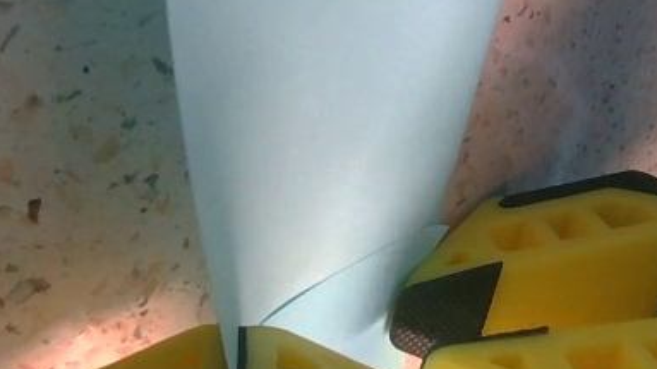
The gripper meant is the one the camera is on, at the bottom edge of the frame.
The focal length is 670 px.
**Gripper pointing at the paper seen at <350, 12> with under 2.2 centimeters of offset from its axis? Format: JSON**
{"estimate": false}

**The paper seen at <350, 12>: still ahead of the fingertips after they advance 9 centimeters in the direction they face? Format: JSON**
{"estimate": false}

